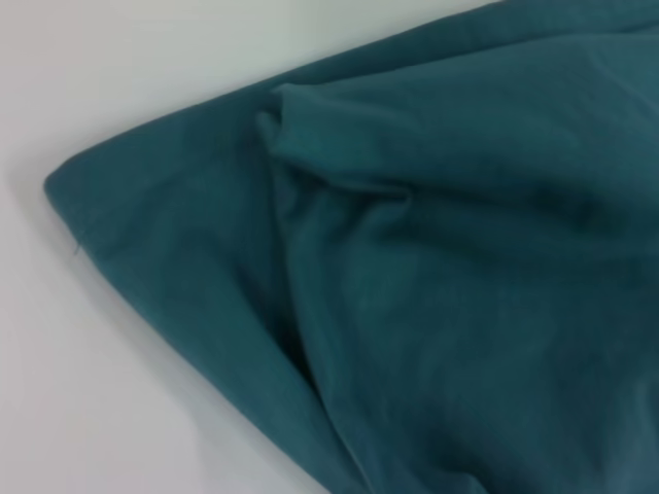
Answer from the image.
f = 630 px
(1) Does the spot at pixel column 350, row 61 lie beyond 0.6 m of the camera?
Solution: No.
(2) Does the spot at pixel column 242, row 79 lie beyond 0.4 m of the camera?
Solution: No.
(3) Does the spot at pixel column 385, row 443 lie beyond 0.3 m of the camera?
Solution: No.
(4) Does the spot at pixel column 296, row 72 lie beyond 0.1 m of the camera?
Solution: Yes.
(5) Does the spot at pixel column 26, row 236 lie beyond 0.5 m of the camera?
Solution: No.
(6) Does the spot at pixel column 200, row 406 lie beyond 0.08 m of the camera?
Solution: Yes.
